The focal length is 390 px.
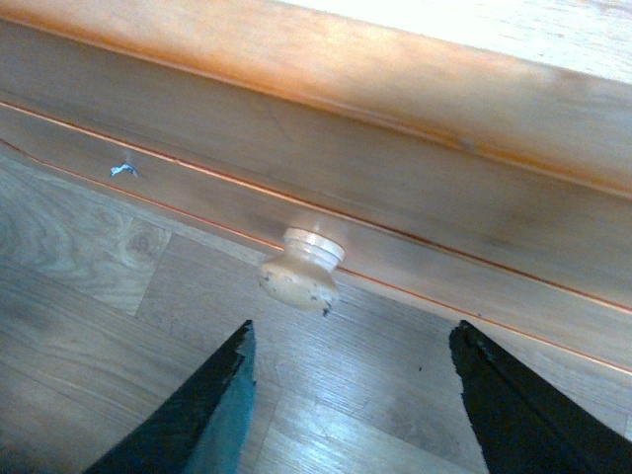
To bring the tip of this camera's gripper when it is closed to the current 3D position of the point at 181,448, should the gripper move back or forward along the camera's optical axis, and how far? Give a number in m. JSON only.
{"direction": "back", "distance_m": 0.041}

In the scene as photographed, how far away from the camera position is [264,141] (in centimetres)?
6.8

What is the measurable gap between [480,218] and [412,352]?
0.37 m

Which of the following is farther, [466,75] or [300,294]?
[300,294]

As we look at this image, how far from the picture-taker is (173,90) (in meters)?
0.06

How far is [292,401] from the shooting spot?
411 mm

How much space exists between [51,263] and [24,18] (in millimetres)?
509

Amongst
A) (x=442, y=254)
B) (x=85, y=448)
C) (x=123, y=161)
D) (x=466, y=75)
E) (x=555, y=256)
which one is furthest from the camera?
(x=85, y=448)

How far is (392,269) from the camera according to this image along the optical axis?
12.1 cm

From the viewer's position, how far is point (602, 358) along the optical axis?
13.2cm

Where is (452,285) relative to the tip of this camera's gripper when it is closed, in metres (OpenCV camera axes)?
(0.031, -0.010, 0.013)

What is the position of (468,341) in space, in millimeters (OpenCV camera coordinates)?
(35, 23, 91)

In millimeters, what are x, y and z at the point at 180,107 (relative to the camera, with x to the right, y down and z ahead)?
(-24, -23, 68)

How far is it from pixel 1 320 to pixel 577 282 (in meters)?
0.59

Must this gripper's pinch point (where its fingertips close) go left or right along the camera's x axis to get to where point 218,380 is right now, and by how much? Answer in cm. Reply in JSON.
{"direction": "left", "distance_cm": 2.7}

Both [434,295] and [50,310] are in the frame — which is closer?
[434,295]

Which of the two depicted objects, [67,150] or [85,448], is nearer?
[67,150]

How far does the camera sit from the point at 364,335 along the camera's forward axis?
41.9cm

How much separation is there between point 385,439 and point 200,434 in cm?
38.1

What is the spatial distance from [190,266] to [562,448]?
43.8cm

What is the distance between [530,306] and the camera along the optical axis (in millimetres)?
104

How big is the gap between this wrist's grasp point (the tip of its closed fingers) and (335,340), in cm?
33.2

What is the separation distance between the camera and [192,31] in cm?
5.5

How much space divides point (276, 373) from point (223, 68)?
401 mm

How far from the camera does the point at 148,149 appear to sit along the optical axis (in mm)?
95

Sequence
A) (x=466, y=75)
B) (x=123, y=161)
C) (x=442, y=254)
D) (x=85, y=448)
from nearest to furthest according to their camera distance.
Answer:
(x=466, y=75)
(x=442, y=254)
(x=123, y=161)
(x=85, y=448)

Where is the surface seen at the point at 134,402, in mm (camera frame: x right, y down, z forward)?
(-199, 176, 426)
